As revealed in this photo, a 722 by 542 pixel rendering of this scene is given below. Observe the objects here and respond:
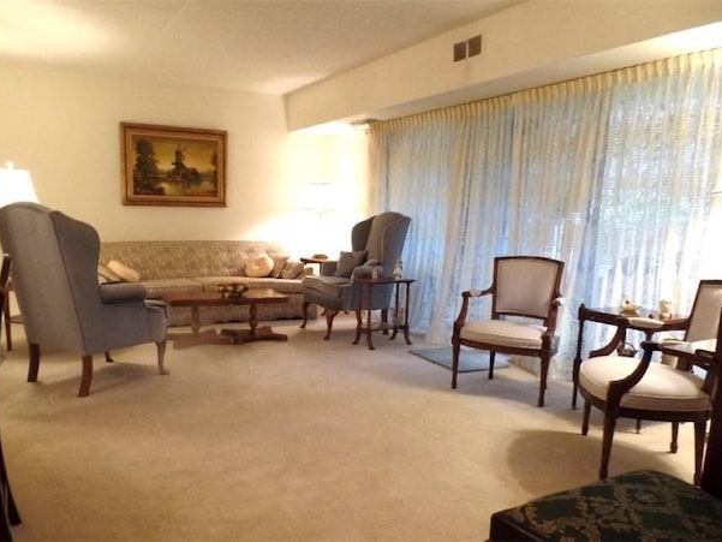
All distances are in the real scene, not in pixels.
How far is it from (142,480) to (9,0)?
3413mm

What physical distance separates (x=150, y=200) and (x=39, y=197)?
1.11m

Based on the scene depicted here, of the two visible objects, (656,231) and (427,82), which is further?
(427,82)

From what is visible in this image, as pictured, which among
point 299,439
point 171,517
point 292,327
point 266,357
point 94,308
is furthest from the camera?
point 292,327

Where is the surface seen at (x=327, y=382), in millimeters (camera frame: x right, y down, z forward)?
(-240, 796, 3823)

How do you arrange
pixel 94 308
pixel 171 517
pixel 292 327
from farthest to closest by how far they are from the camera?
pixel 292 327, pixel 94 308, pixel 171 517

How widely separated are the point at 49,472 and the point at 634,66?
4035mm

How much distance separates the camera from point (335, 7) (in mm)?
3736

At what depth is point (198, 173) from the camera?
20.8 ft

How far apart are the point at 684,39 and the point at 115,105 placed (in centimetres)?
539

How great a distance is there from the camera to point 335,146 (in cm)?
716

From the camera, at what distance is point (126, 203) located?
6.02 m

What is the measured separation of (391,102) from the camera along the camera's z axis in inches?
194

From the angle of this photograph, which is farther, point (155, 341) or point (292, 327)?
point (292, 327)

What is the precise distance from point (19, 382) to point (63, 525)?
6.55 feet

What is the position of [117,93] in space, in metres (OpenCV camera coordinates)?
(-2.69, -1.96, 5.90)

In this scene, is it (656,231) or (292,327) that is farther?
(292,327)

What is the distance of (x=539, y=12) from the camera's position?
11.4ft

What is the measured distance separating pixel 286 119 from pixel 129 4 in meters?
3.13

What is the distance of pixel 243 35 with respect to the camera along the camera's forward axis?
4.39 meters

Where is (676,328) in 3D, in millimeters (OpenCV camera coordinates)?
(1746, 319, 2989)

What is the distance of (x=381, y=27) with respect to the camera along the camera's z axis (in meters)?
4.14

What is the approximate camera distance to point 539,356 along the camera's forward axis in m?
3.47
